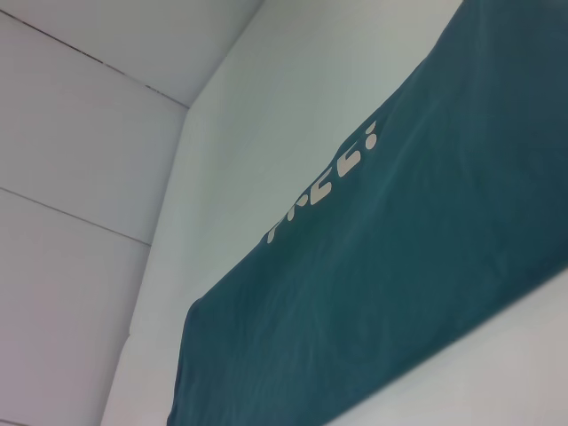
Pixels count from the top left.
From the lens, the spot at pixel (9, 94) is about 1088 mm away.
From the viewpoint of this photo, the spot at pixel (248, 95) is 921 mm away.
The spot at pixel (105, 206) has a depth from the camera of 1104 mm.
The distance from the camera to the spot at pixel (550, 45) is 334 mm.
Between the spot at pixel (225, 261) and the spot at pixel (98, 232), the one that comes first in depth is the spot at pixel (225, 261).
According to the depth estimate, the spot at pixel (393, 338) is 358 mm from the camera.
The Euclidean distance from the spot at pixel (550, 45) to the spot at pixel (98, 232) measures 927 mm.
